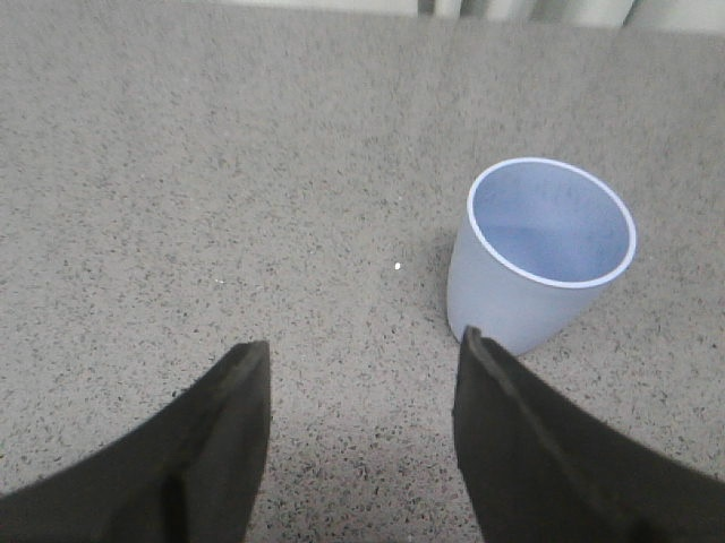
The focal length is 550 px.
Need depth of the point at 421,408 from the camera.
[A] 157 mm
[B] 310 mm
[B]

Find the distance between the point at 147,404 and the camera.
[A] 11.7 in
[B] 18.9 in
[A]

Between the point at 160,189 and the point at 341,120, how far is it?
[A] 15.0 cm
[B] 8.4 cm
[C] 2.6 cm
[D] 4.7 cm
[A]

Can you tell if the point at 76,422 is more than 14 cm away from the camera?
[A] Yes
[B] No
[A]

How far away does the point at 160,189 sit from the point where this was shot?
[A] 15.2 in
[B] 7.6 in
[A]

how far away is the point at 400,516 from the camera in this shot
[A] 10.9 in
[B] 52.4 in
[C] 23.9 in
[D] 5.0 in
[A]

